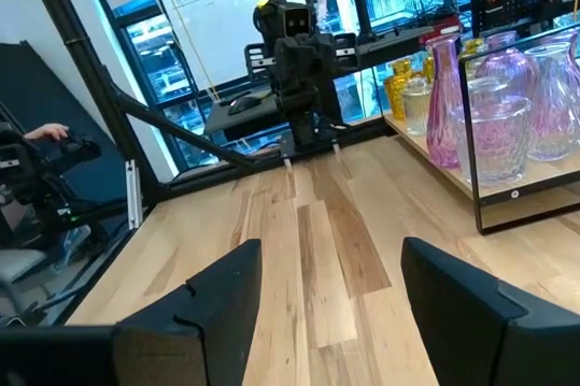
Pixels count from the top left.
The distance between the camera and the black frame rail at [567, 180] comes out to 0.337 m.
To grasp the black frame rail at [567, 180], the jaws have to slide right.
